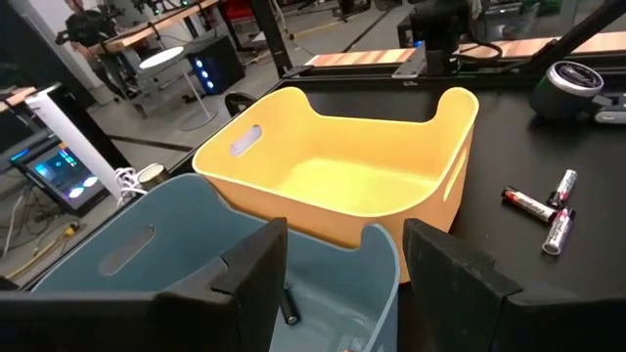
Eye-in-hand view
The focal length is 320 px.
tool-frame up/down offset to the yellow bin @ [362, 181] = Down 3.6 inches
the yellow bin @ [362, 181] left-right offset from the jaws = Right 2.0 inches
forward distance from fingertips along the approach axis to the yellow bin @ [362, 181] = 11.9 inches
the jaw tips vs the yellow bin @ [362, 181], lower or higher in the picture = Lower
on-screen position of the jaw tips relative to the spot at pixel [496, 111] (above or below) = Below
